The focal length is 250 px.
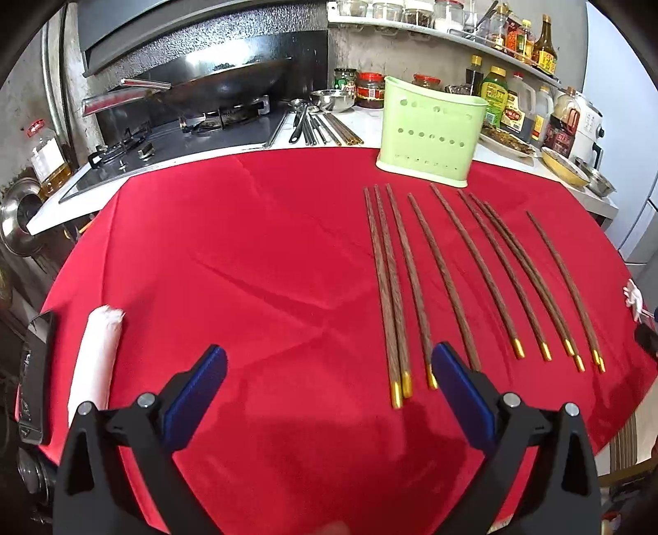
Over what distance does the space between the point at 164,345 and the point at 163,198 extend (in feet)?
0.818

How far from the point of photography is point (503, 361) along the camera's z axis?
0.519 ft

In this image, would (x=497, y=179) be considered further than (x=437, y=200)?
Yes

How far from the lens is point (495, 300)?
19.3 centimetres

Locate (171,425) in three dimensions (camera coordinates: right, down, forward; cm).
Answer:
(-4.9, 4.7, 5.8)

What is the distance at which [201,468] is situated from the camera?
0.370 feet

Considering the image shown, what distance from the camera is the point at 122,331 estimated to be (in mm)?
173

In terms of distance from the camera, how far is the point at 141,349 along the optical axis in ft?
0.538

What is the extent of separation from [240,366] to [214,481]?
0.281 feet

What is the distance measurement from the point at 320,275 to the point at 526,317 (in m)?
0.199

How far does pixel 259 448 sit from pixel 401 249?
205mm

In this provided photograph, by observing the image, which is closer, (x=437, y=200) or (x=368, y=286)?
(x=368, y=286)

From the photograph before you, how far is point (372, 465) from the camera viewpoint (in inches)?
4.75

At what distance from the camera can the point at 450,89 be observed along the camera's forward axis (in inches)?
22.11

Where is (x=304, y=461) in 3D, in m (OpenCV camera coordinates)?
(-0.015, 0.110, 0.123)

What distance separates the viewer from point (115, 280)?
0.210 metres

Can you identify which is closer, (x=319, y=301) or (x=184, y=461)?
(x=184, y=461)

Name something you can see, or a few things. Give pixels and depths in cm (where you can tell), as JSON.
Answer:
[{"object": "wok", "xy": [214, 82], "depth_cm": 34.5}, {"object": "steel bowl", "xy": [333, 101], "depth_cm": 54.2}, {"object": "white roll", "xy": [97, 354]}, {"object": "red cloth", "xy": [247, 268], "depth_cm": 22.0}, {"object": "gas hob", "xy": [165, 140], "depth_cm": 49.9}]
